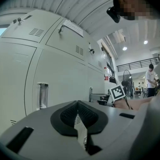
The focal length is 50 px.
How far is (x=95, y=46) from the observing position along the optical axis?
497 mm

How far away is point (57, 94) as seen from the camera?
182 millimetres

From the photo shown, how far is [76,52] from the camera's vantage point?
279mm

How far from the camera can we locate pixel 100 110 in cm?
6.6

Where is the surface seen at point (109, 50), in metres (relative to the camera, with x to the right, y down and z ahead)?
(2.981, -2.879, 3.832)

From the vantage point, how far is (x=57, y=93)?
7.24 inches

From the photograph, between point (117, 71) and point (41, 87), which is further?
point (117, 71)

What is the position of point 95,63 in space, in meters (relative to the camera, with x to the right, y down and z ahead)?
(0.147, -0.157, 0.421)

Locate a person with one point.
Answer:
(151, 78)

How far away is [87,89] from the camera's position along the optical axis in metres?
0.311

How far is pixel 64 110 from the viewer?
67 mm

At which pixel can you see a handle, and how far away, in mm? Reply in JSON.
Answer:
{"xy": [42, 95], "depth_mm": 143}

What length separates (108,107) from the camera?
72mm

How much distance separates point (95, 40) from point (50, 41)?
1.611 meters

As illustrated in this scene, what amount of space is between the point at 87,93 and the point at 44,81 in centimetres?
25.7

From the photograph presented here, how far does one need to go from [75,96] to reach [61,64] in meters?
0.174

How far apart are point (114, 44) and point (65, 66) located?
5.718 meters

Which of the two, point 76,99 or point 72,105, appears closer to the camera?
point 72,105

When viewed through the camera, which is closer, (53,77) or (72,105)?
(72,105)
